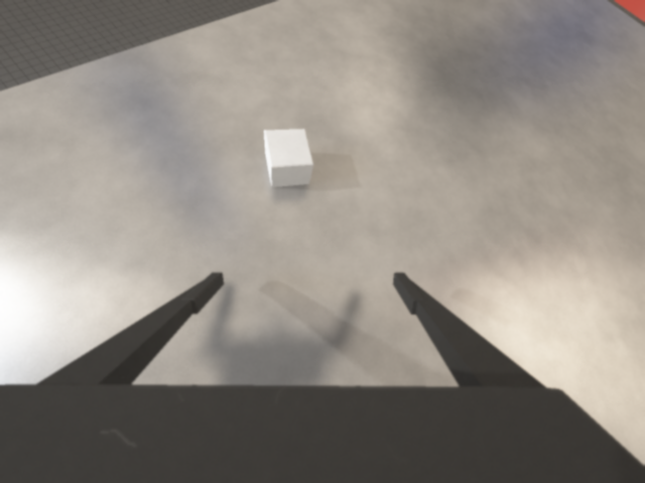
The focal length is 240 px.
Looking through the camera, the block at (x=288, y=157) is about 17.4 cm away.
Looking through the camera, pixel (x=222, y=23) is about 24.7 cm away.
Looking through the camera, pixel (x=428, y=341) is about 17.5 cm away.
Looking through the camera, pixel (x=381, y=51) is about 27.9 cm away.
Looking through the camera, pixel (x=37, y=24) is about 110.2 cm away.
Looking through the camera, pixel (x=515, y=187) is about 24.4 cm away.
